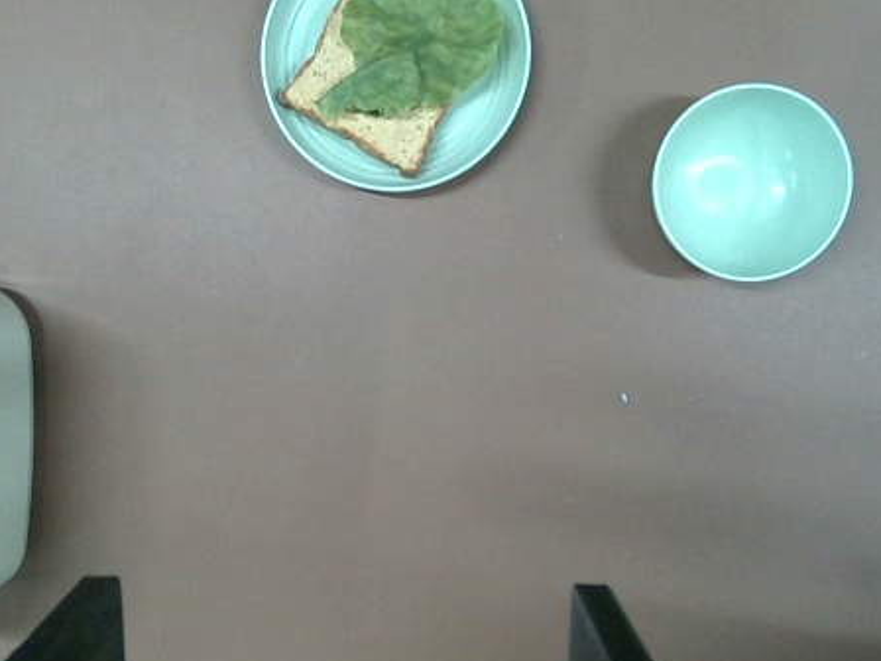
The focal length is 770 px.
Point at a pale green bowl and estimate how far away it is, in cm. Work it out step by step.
Pixel: (754, 166)
Edges: (683, 252), (822, 113)
Size in pixels = √((822 - 683)² + (252 - 113)²) = 197 px
Physical size ≈ 12.9 cm
Distance = focal length × physical size / size in pixels = 770 × 12.9 / 197 = 50.4 cm
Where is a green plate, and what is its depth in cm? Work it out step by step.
Pixel: (478, 120)
Edges: (262, 54), (529, 54)
Size in pixels = 529 - 262 = 267 px
Physical size ≈ 19.8 cm
Distance = focal length × physical size / size in pixels = 770 × 19.8 / 267 = 57.1 cm
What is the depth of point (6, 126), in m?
0.601
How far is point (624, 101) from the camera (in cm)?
57.1
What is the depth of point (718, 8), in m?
0.562
